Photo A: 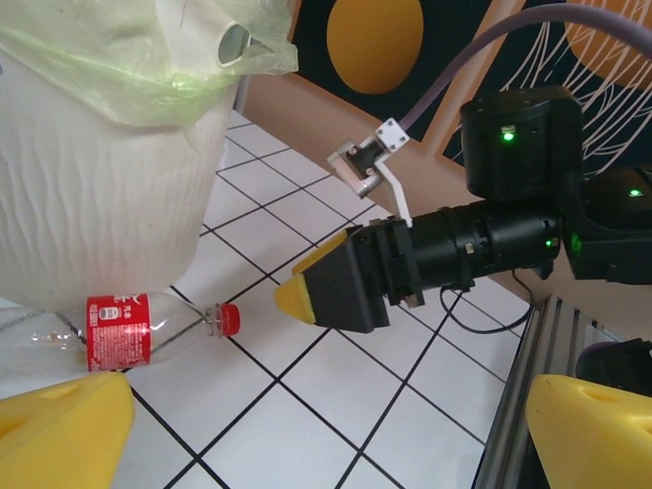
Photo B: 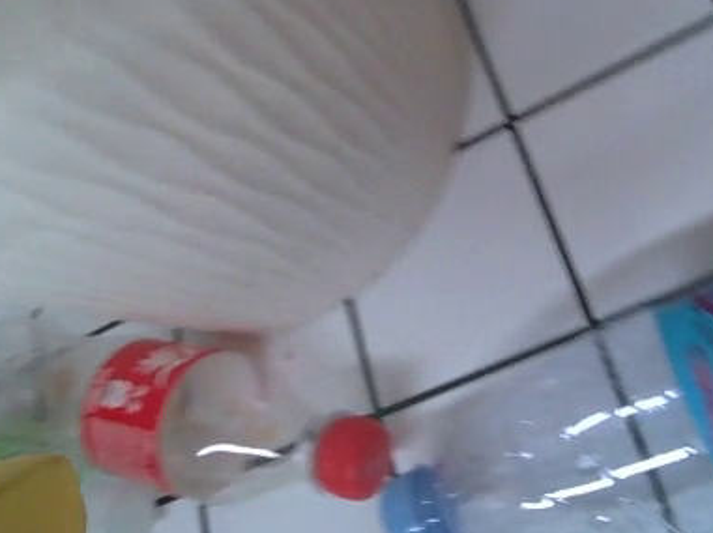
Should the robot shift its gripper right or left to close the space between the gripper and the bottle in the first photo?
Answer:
Left.
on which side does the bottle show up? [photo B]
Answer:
Right.
